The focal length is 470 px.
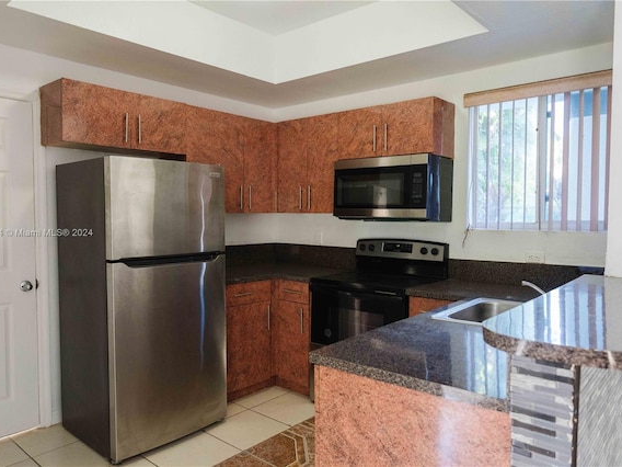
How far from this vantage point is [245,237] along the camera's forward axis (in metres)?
4.05

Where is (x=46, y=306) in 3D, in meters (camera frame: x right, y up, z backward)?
(-1.66, -0.46, -2.89)

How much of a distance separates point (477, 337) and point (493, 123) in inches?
74.3

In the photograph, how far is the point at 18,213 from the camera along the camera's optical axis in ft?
9.07

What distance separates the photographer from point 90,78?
302 centimetres

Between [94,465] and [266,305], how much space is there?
147 centimetres

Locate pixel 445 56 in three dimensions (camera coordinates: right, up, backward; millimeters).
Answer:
(819, 1081, -2860)

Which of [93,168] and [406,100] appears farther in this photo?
[406,100]

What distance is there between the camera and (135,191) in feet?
8.15

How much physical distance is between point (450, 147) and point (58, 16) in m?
2.43

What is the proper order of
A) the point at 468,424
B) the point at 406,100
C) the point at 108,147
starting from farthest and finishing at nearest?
the point at 406,100
the point at 108,147
the point at 468,424

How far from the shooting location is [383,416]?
1.33 m

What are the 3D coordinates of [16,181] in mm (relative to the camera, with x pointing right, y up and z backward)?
(-1755, 310, -2750)

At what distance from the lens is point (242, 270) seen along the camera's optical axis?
12.2 ft

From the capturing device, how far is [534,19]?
2.31 meters

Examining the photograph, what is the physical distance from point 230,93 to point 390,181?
1529mm

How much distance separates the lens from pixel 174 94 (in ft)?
11.4

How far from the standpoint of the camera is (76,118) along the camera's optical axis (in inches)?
104

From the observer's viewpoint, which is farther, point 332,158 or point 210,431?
point 332,158

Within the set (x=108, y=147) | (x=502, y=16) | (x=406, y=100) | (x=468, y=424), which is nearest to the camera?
(x=468, y=424)

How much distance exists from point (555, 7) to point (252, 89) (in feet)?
6.97

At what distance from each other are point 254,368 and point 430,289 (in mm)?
1449

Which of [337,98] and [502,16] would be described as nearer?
[502,16]
